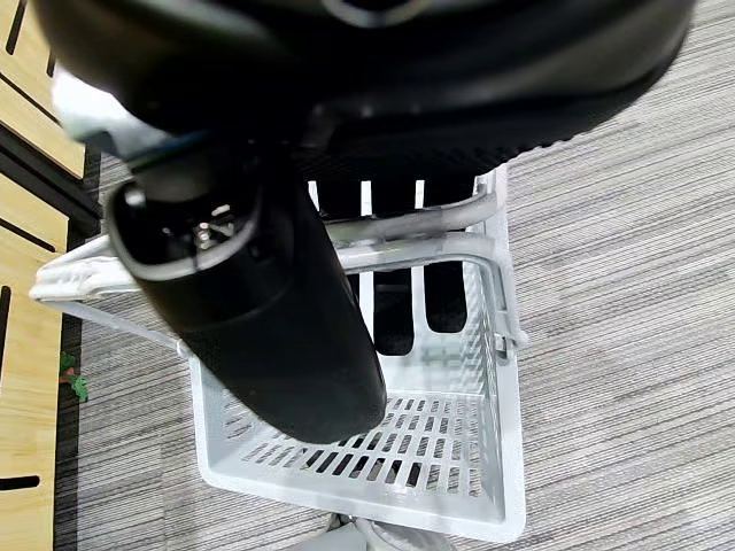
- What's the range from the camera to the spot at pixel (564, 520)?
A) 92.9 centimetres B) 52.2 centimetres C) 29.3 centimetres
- B
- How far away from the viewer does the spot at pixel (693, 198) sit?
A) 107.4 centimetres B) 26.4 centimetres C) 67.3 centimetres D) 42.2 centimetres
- C
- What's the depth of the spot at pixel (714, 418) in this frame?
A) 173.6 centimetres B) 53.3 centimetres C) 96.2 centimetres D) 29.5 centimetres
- B
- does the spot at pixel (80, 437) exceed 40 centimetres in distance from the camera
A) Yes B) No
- A
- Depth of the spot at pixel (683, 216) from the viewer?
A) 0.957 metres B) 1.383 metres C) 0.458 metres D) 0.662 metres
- D
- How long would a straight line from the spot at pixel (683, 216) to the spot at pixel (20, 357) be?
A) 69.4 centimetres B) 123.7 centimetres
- B
